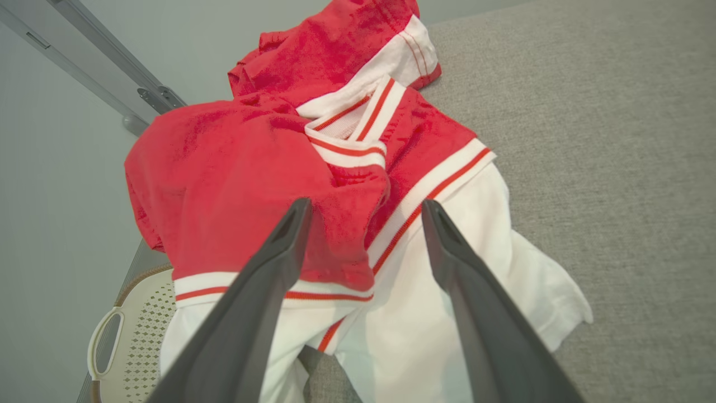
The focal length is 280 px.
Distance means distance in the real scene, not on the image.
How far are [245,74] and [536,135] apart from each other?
0.735 ft

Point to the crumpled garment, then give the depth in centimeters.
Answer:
(235, 184), 13.1 centimeters

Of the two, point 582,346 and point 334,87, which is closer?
point 582,346

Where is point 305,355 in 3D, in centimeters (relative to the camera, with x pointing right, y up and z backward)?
(-2.8, -8.9, -14.7)

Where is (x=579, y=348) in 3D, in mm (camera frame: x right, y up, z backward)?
(94, -66, -110)

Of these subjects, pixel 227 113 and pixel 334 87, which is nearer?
pixel 227 113

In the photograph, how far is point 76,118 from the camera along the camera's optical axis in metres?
0.534

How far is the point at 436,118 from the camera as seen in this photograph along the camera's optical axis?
0.164 m

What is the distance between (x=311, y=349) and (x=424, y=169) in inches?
4.57

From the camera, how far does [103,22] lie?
0.565 metres

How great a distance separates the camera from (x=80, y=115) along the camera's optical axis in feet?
1.777

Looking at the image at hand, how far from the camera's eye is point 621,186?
5.29 inches

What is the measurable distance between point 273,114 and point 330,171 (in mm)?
71

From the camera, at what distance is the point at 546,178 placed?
148mm

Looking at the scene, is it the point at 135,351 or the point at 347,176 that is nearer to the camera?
the point at 347,176

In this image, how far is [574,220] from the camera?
13.4 cm

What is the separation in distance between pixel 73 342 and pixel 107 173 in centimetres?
34.3

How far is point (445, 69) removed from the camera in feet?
0.728
